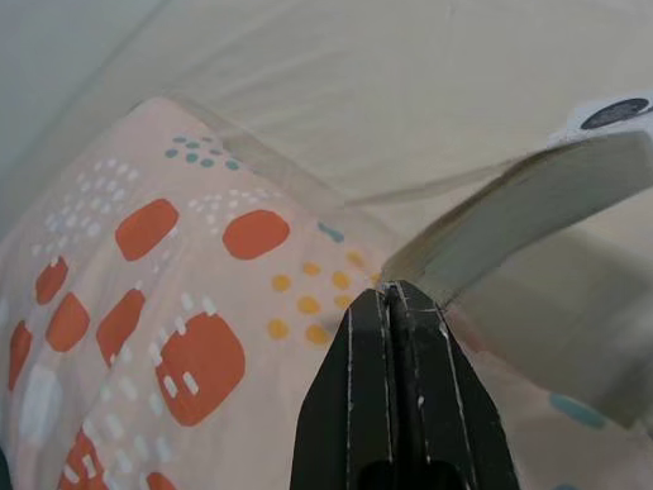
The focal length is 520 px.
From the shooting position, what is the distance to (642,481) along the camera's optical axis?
27.3 cm

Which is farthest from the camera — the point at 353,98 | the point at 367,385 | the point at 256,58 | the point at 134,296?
the point at 256,58

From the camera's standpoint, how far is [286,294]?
1.161ft

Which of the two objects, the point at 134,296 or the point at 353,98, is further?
the point at 353,98

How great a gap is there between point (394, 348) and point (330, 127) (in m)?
0.494

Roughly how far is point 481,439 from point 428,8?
1.899ft

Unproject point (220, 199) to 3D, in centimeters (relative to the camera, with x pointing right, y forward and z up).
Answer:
(-8.9, 44.7, 3.9)

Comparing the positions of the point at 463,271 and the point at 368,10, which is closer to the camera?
the point at 463,271

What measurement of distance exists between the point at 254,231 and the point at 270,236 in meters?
0.014

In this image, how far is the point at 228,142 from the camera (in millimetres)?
634

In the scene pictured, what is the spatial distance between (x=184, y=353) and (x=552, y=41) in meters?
0.414

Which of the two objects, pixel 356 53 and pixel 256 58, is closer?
pixel 356 53

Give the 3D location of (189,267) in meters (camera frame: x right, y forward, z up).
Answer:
(-0.103, 0.397, -0.017)

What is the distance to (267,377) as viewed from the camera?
0.320 metres

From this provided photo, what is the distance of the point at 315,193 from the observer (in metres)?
0.529

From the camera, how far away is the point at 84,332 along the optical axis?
0.417 metres

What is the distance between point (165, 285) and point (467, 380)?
0.349 m

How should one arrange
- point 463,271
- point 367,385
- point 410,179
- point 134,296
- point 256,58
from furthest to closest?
point 256,58, point 410,179, point 134,296, point 463,271, point 367,385

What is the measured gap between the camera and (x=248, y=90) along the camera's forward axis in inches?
25.96

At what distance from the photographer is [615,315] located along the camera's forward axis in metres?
0.353

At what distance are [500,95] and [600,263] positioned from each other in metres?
0.185

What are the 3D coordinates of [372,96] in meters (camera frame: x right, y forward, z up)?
(0.049, 0.549, 0.156)

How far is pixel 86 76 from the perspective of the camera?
0.870m
